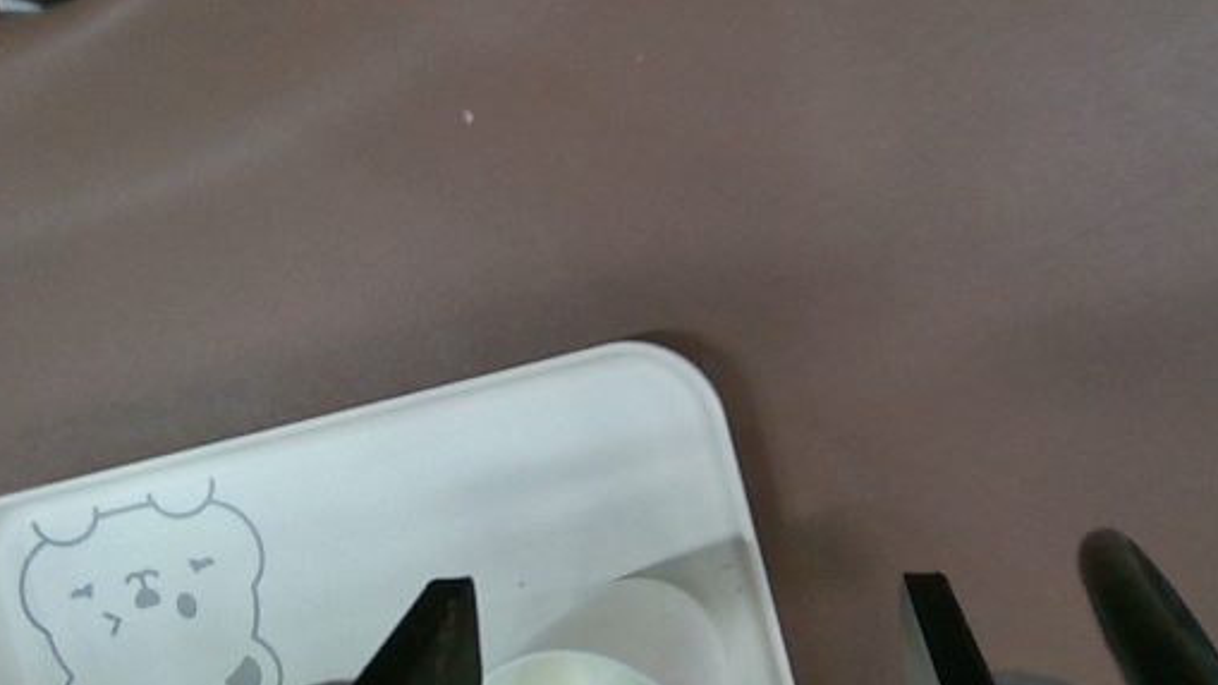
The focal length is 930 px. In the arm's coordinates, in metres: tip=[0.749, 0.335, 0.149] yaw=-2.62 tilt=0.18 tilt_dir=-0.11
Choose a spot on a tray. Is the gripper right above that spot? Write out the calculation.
Tray: at (333, 482)
Going straight down, the gripper lands at: (778, 435)
Gap right in the image ≈ -0.160 m
Gap up in the image ≈ -0.017 m
Image right, in the arm's axes = (cos(yaw), sin(yaw)) = (cos(-2.62), sin(-2.62)) = (-0.867, -0.498)
Image up, in the arm's axes = (-sin(yaw), cos(yaw)) = (0.498, -0.867)
Move = gap right × image right + gap up × image up = -0.160 × (-0.867, -0.498) + (-0.017) × (0.498, -0.867) = (0.130, 0.094) m
New position = tip + move = (0.749, 0.335) + (0.130, 0.094) = (0.879, 0.429) m
Length of the move = √(0.130² + 0.094²) = 0.160 m
Lined up (within 0.02 m)? 0.160 ≥ 0.02, so no
